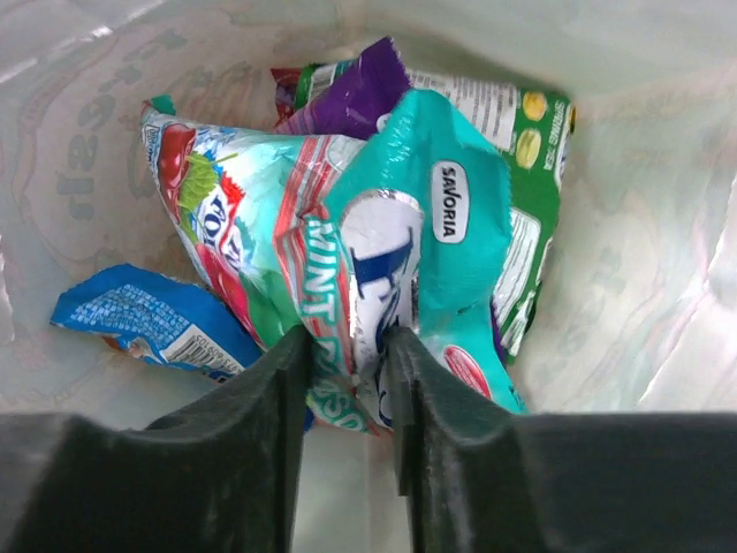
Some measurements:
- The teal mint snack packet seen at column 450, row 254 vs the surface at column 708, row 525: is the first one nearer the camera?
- no
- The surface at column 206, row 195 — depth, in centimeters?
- around 14.1 centimeters
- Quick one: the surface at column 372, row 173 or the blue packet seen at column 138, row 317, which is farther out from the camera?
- the blue packet seen at column 138, row 317
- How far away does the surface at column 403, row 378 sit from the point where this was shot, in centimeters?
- around 9.8 centimeters
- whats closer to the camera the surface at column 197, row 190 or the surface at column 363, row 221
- the surface at column 363, row 221
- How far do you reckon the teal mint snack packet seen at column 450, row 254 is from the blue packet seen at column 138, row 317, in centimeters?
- around 11.1 centimeters
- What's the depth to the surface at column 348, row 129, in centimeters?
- around 15.3 centimeters
